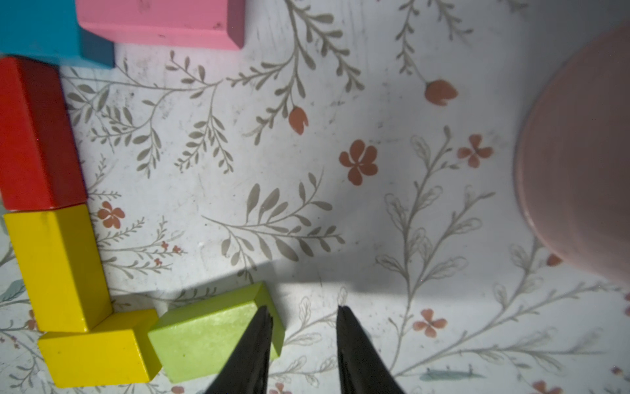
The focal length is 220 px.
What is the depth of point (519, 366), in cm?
10.8
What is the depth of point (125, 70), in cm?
10.0
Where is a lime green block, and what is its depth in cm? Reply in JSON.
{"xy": [195, 335], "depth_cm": 10.5}
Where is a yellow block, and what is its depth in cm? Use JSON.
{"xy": [53, 242], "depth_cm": 10.4}
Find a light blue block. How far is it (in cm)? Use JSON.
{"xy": [51, 29], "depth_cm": 8.7}
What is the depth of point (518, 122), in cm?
8.9
